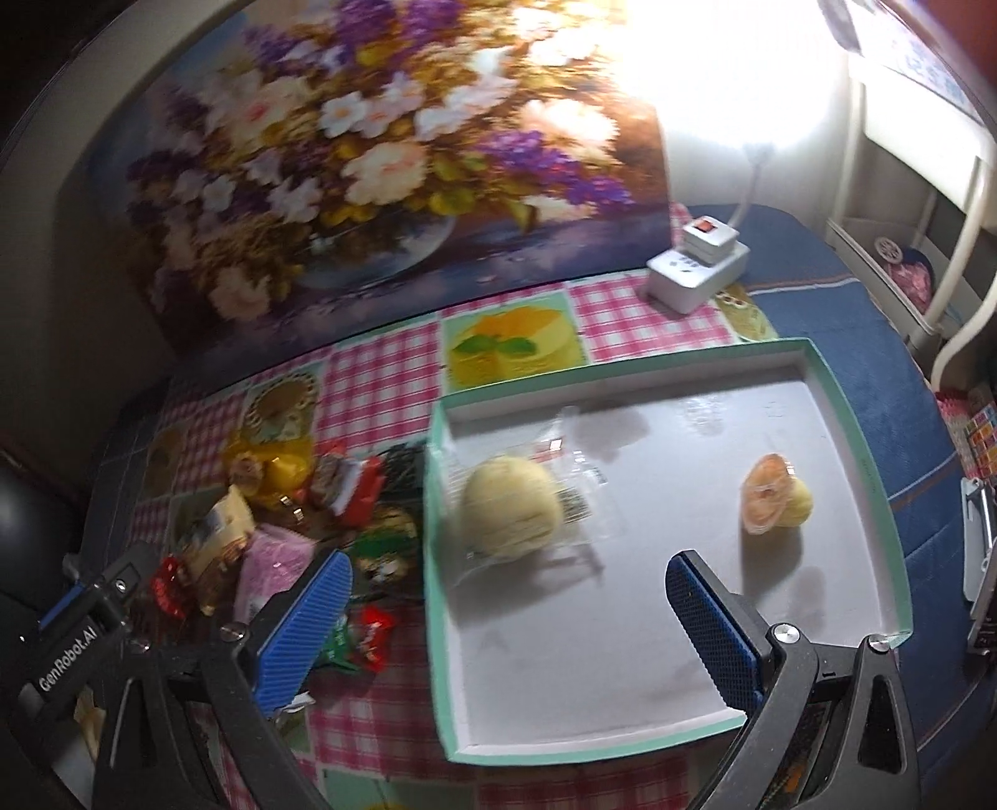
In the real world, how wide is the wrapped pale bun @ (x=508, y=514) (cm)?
6.1 centimeters
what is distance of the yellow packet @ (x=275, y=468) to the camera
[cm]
25.3 centimeters
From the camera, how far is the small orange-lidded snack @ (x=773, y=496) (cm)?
17.1 centimeters
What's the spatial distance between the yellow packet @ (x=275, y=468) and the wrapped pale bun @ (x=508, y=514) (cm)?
18.6 centimeters
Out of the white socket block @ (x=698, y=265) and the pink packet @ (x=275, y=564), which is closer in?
the pink packet
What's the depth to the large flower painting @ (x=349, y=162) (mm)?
241 millimeters
